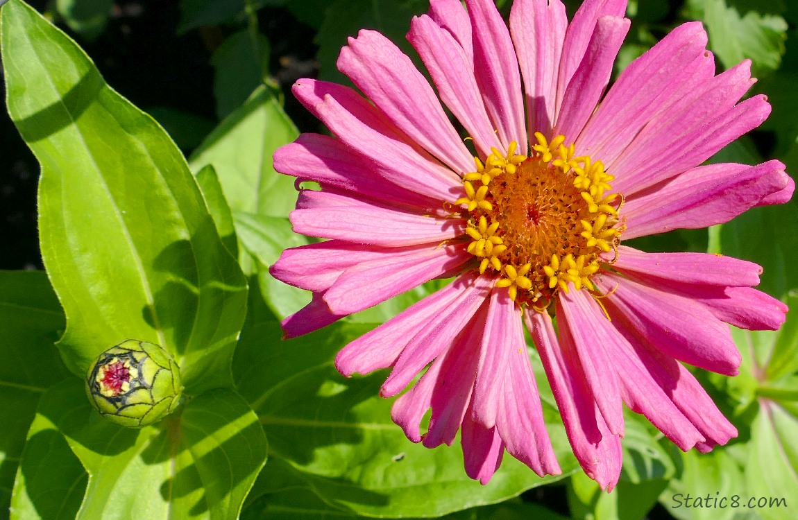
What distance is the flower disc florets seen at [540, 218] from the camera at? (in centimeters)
I'd say 16.7 centimeters.
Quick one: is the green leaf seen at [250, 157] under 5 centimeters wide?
Yes
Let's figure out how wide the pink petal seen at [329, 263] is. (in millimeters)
That'd be about 7 millimeters.
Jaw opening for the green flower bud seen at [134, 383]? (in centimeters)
Probably around 1.5 centimeters.
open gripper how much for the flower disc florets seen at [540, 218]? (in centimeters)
Maybe 2.6 centimeters.
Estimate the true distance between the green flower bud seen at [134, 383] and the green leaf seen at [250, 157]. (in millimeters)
84 millimeters
